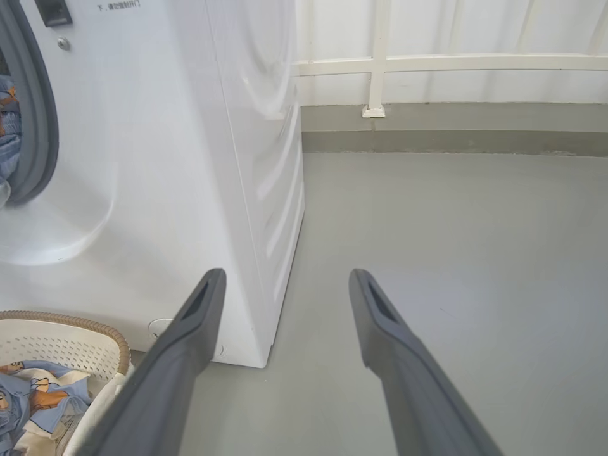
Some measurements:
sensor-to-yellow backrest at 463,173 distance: not in the image
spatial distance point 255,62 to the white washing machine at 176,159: 14.9 centimeters
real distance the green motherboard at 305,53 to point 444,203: no green motherboard in view
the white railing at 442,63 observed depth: 90.2 centimeters
